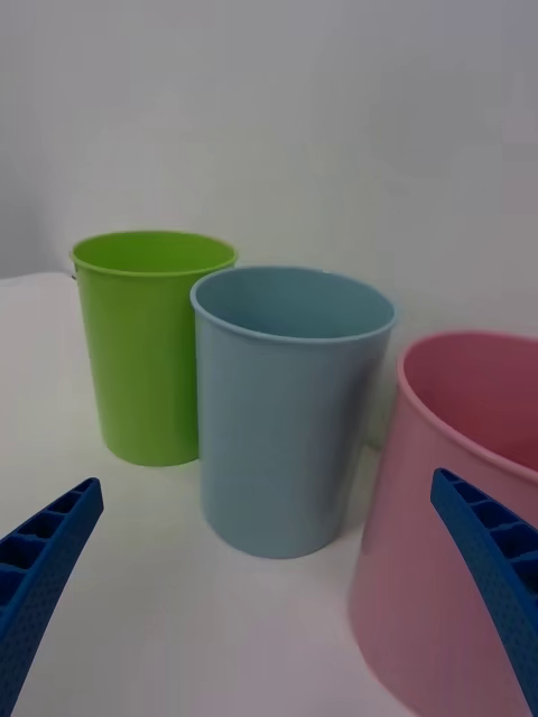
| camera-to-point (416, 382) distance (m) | 0.299 |
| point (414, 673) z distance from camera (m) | 0.281 |
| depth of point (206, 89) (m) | 0.533 |
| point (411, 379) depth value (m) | 0.289 |
